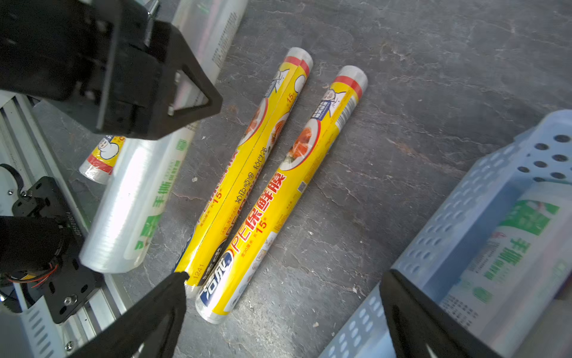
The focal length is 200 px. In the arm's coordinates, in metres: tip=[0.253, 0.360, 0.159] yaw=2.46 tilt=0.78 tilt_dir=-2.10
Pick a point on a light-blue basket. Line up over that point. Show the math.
Light-blue basket: at (439, 252)
Going straight down, the gripper lands at: (301, 260)
Offset right in the picture ≈ 0.105 m
Offset up in the picture ≈ 0.013 m
Picture right, in the arm's axes = (cos(yaw), sin(yaw)) = (cos(2.46), sin(2.46)) = (-0.777, 0.630)
Picture up, in the arm's axes = (-sin(yaw), cos(yaw)) = (-0.630, -0.777)
Move = offset right · picture right + offset up · picture up = 0.105 · (-0.777, 0.630) + 0.013 · (-0.630, -0.777) = (-0.090, 0.056) m
Goal = tip + move = (0.253, 0.360) + (-0.090, 0.056) = (0.163, 0.416) m
Length of the move = √((-0.090)² + 0.056²) = 0.106 m
Already lined up (within 0.02 m)? 0.106 ≥ 0.02, so no
